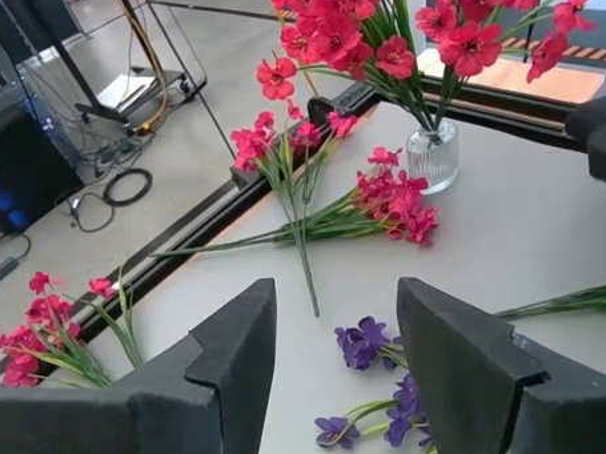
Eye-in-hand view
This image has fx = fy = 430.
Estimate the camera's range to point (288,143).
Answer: Maybe 0.616 m.
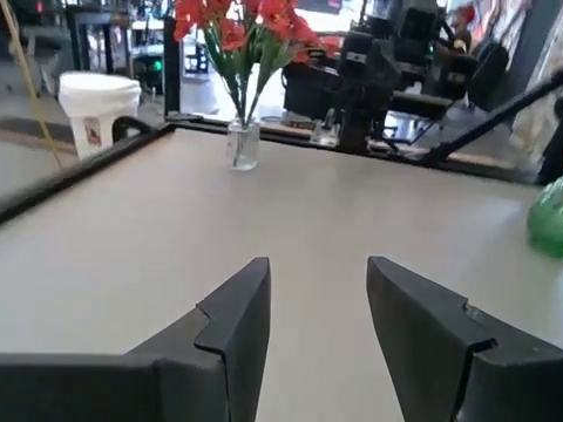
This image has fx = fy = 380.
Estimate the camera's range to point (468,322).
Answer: Maybe 0.067 m.
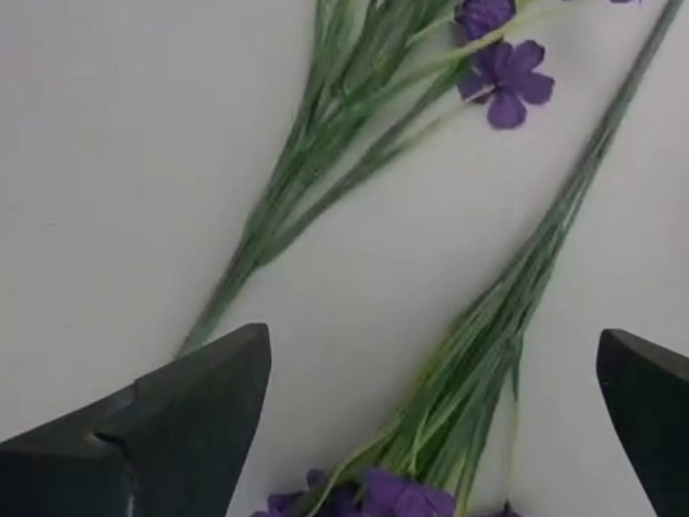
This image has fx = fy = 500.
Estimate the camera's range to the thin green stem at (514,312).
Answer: Maybe 0.193 m.
